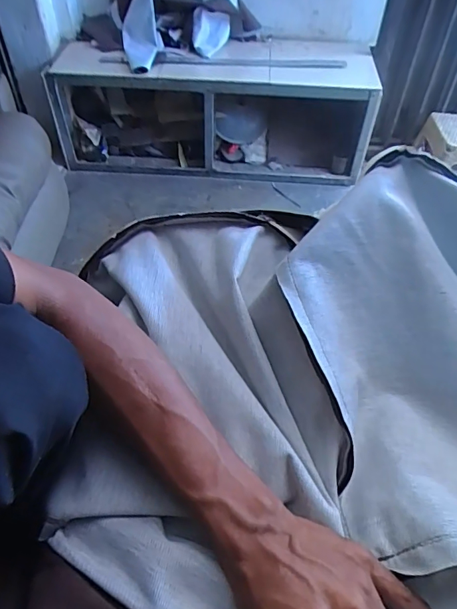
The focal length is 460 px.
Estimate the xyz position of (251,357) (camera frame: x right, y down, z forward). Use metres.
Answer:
(0.021, 0.048, 0.420)

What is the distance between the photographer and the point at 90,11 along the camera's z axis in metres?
1.625

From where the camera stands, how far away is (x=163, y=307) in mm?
470

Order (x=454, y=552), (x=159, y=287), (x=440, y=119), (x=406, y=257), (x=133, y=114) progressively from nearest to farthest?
(x=454, y=552) < (x=406, y=257) < (x=159, y=287) < (x=133, y=114) < (x=440, y=119)

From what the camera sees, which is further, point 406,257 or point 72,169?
point 72,169

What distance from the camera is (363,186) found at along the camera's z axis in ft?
1.420

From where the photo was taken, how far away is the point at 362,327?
42.9 cm

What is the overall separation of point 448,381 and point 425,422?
43 mm

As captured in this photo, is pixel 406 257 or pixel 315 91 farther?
pixel 315 91

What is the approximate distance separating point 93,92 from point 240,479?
1.696 m

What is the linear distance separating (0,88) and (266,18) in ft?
3.238

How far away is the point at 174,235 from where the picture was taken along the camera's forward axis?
55.2 cm

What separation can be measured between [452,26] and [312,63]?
113.5 centimetres

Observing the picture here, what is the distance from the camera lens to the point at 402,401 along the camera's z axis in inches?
16.66

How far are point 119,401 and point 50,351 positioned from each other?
83 mm

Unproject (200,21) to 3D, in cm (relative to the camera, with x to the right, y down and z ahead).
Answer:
(-9.3, -93.6, 151.1)

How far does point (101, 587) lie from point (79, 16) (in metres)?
1.853

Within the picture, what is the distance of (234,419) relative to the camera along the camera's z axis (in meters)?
0.394

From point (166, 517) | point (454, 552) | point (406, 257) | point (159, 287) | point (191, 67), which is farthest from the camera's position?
point (191, 67)

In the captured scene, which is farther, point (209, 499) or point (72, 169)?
point (72, 169)

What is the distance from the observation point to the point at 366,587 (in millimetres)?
296

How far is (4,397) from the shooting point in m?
0.247

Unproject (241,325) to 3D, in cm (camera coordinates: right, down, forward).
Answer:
(1.2, 2.0, 43.4)
